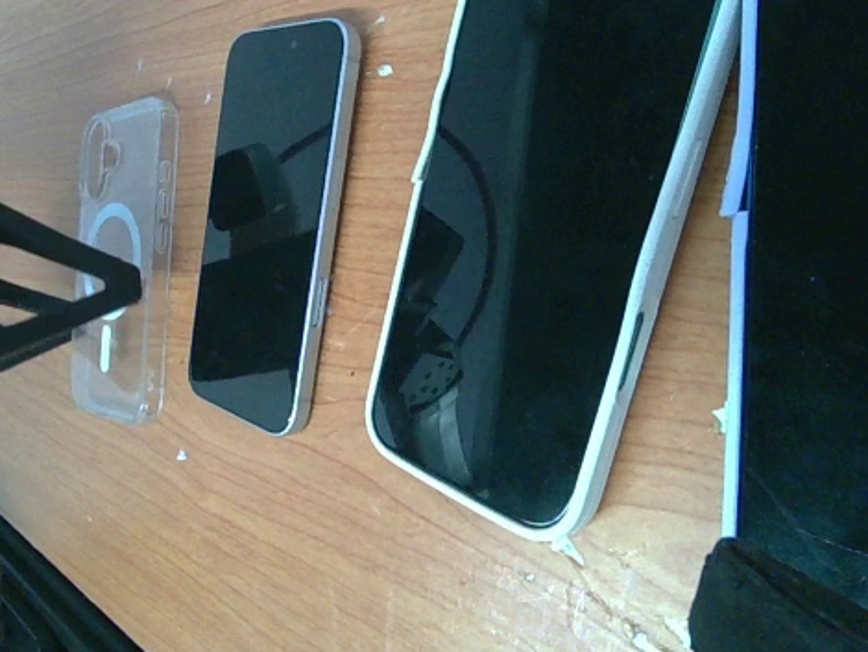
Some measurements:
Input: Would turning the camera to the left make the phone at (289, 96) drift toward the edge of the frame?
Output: no
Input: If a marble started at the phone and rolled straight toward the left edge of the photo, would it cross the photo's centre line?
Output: no
